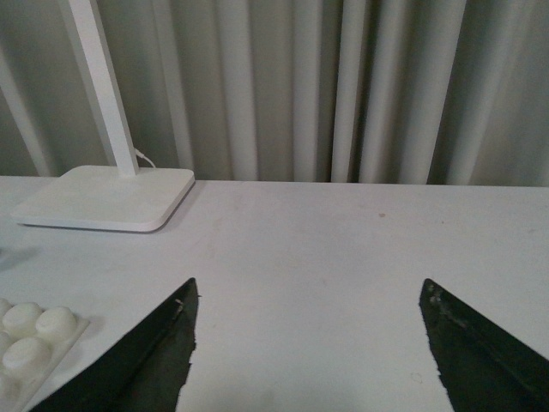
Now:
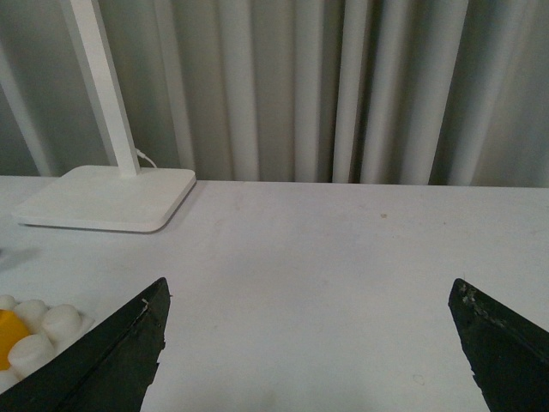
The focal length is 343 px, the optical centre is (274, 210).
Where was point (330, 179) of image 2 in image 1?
[329, 179]
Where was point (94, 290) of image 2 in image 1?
[93, 290]
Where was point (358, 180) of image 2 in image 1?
[357, 179]
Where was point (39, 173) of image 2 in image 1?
[38, 173]
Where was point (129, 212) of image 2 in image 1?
[128, 212]
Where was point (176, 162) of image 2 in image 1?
[175, 162]
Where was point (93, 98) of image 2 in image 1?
[92, 98]
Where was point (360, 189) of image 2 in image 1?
[359, 188]
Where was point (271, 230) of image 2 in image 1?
[270, 229]
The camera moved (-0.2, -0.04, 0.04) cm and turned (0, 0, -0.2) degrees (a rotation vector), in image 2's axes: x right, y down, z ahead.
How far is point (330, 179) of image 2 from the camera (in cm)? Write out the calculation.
Match in image 1: (329, 179)
Lens distortion: small
Corrected for the turn = (329, 179) rotated by (0, 0, 0.2) degrees = (329, 179)
Shift in x = 329 - 330 = -1 px, too small to triangulate
Depth by eye: about 57.9 cm
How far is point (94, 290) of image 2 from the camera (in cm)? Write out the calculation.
Match in image 1: (93, 290)
Lens distortion: small
Corrected for the turn = (93, 290) rotated by (0, 0, 0.2) degrees = (93, 289)
Shift in x = 93 - 94 = -1 px, too small to triangulate
Depth by eye: about 33.9 cm
